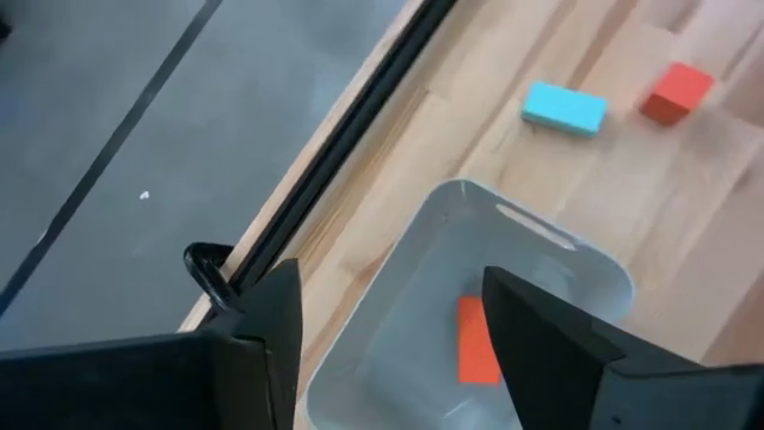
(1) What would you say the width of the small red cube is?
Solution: About 3.2 cm
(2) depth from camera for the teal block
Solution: About 31.3 cm
